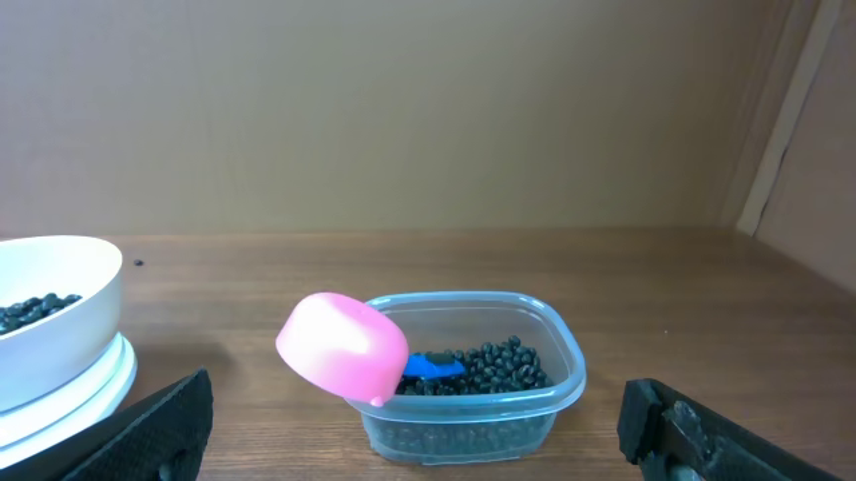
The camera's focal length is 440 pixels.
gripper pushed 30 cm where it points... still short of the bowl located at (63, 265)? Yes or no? no
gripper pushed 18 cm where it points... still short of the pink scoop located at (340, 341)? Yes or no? no
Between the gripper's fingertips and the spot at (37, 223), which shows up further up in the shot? The spot at (37, 223) is further up in the shot.
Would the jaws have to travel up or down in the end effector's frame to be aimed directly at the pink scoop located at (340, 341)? Move the gripper down.
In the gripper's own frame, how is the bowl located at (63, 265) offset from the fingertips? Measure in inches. Go 12.2 in left, 4.0 in down and 9.9 in forward.
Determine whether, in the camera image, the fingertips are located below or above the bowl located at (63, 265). The fingertips appear below the bowl located at (63, 265) in the camera image.
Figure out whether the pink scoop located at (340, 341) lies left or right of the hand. Left for the pink scoop located at (340, 341).
